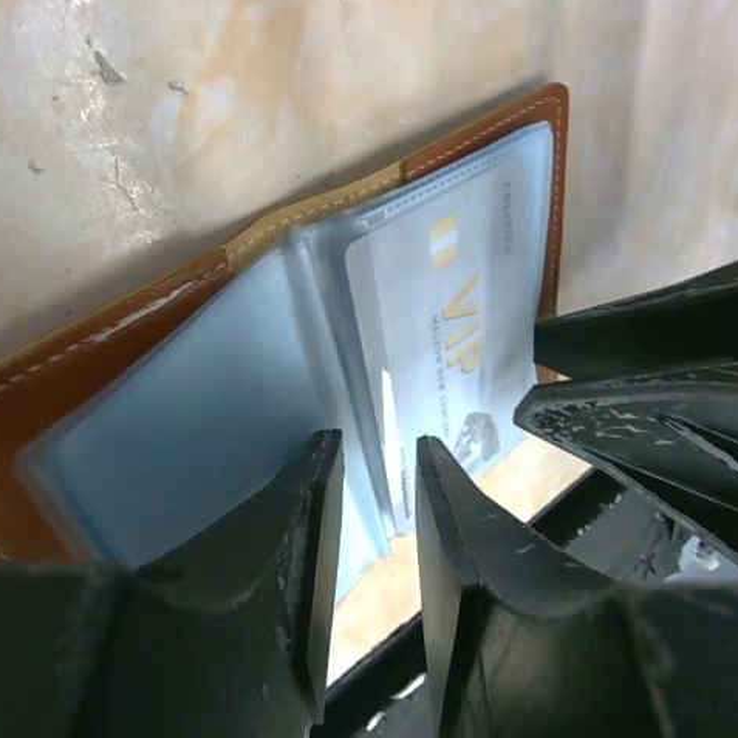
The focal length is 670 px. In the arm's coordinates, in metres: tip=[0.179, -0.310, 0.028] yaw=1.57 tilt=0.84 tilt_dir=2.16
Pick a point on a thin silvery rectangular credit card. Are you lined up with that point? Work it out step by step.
Thin silvery rectangular credit card: pixel (446, 259)
Spot straight below the gripper: (354, 442)
Gap right in the image ~ 0.026 m
Gap up in the image ~ 0.039 m
Image right, in the arm's axes = (cos(yaw), sin(yaw)) = (cos(1.57), sin(1.57)) = (0.001, 1.000)
Image up, in the arm's axes = (-sin(yaw), cos(yaw)) = (-1.000, 0.001)
Move = gap right * image right + gap up * image up = 0.026 * (0.001, 1.000) + 0.039 * (-1.000, 0.001) = (-0.039, 0.026) m
Target = tip + move = (0.179, -0.310) + (-0.039, 0.026) = (0.140, -0.284) m
Length of the move = sqrt((-0.039)**2 + 0.026**2) = 0.047 m
Lined up (within 0.02 m)? 0.047 >= 0.02, so no
